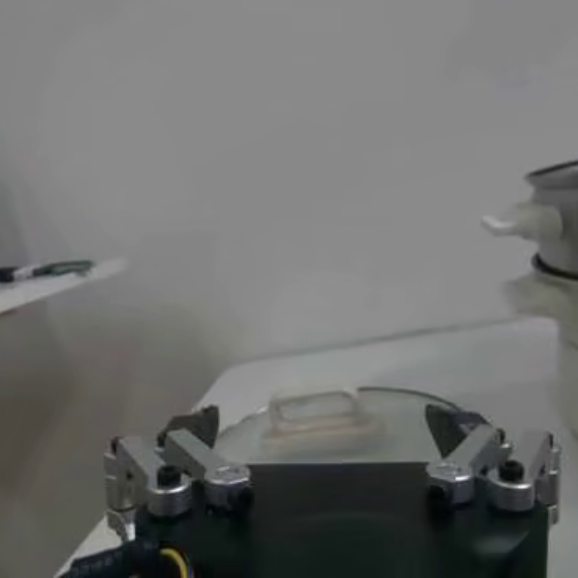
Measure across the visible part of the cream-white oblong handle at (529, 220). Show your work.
True size ≈ 5.1 cm
Edges: (494, 215), (562, 226)
Apparent size = √((562 - 494)² + (226 - 215)²) = 69 px
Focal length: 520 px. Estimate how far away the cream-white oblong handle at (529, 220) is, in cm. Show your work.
Depth = focal length · true size / apparent size = 520 · 5.1 / 69 = 38.4 cm
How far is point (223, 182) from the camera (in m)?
0.789
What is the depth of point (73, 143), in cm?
81.3
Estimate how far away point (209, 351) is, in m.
0.854
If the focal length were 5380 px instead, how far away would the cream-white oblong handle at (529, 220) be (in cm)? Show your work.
Depth = focal length · true size / apparent size = 5380 · 5.1 / 69 = 397.7 cm
